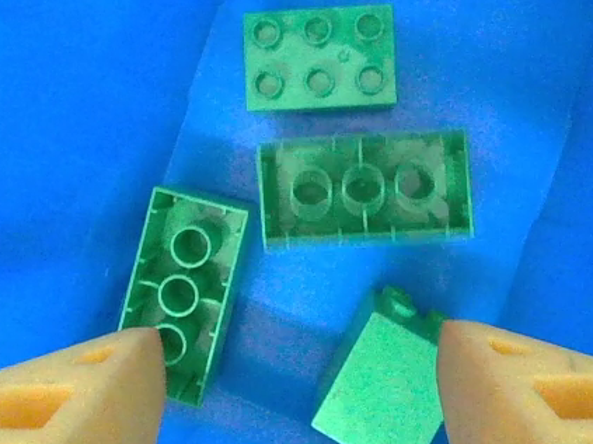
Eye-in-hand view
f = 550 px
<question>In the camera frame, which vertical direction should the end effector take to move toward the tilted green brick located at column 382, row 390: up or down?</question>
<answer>Down</answer>
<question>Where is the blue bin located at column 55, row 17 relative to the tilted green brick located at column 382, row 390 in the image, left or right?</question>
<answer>Left</answer>
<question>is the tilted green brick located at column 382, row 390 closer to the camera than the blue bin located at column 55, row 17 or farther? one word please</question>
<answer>Farther</answer>
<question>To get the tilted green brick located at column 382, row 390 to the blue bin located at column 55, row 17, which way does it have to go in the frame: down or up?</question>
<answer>Up</answer>
